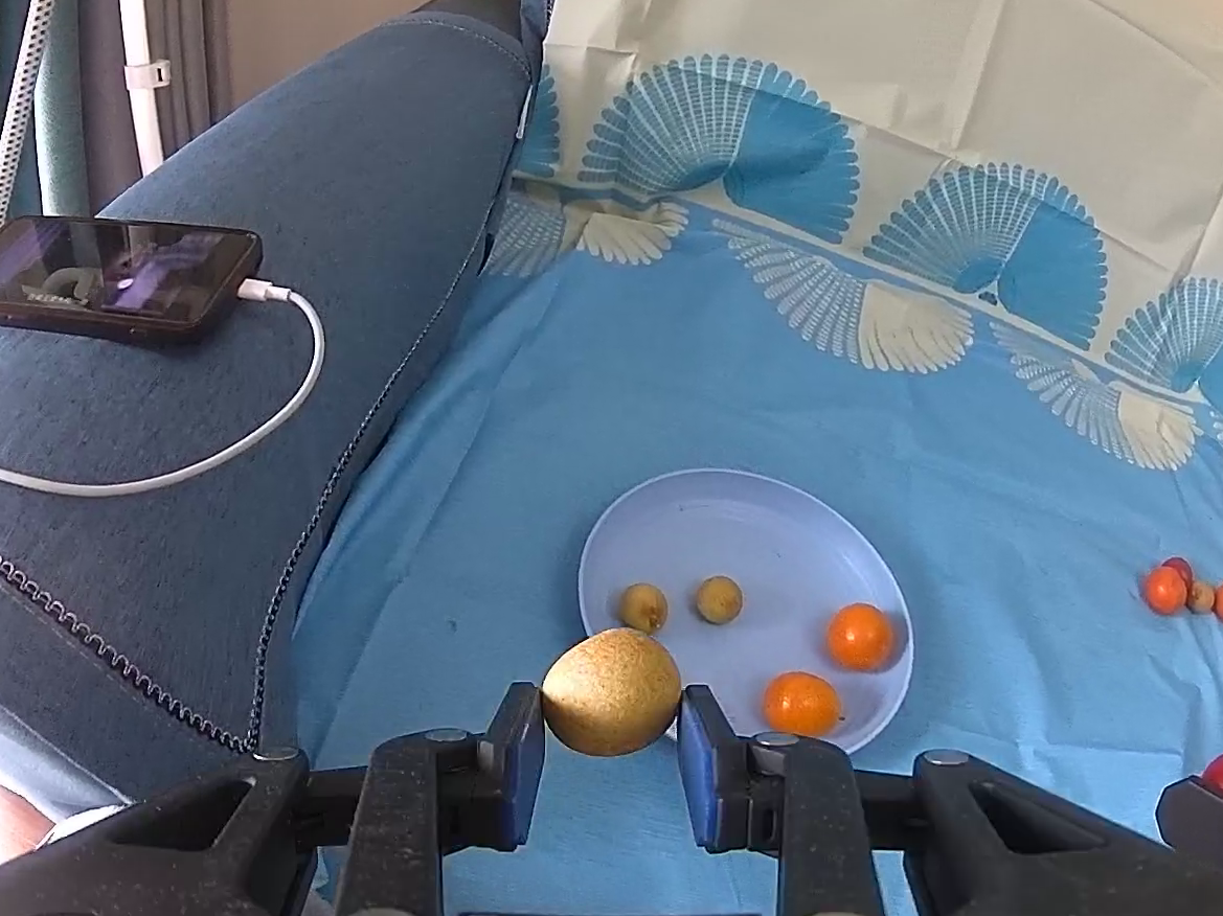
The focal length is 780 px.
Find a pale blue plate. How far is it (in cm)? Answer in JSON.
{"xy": [674, 530], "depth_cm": 46.4}
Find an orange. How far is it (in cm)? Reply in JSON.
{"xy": [859, 635], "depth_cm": 41.6}
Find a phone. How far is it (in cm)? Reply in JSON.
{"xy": [74, 276], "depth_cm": 27.8}
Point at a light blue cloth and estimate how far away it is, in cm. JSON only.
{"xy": [586, 374], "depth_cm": 55.0}
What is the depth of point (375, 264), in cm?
41.4
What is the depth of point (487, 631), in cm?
40.7
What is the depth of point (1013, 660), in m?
0.459
